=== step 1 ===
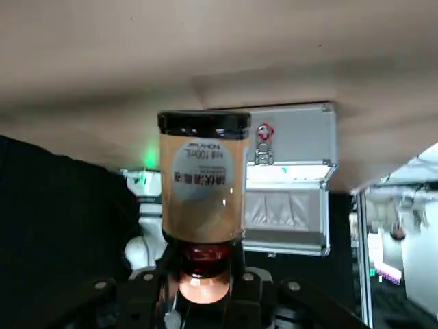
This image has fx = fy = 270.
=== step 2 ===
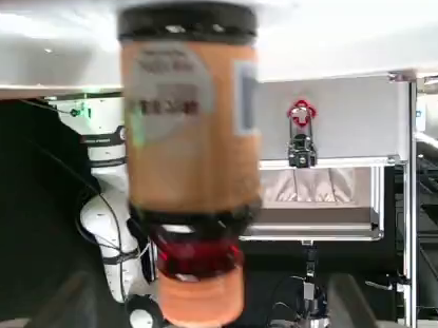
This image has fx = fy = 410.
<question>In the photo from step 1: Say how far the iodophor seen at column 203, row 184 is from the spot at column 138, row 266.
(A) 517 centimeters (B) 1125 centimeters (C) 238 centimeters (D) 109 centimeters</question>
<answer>(D)</answer>
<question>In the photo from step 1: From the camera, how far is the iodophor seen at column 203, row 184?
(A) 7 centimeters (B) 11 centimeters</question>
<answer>(B)</answer>
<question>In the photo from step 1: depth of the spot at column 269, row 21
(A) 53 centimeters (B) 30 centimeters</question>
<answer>(B)</answer>
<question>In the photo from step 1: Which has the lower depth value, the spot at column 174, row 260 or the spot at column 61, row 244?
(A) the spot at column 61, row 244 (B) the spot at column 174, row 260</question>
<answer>(B)</answer>
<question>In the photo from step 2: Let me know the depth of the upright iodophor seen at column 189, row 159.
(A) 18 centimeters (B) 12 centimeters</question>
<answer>(B)</answer>
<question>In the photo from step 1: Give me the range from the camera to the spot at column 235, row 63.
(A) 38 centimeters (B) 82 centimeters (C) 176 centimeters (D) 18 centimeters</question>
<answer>(A)</answer>
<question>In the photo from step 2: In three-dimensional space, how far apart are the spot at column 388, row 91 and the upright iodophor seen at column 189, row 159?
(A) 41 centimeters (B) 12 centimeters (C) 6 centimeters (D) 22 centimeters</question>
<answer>(A)</answer>
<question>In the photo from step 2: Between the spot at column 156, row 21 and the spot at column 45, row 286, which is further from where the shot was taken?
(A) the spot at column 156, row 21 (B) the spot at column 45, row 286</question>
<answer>(B)</answer>
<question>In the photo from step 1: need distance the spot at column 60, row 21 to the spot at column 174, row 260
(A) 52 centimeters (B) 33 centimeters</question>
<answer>(B)</answer>
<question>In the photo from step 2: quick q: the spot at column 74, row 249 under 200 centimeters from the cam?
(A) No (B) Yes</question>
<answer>(B)</answer>
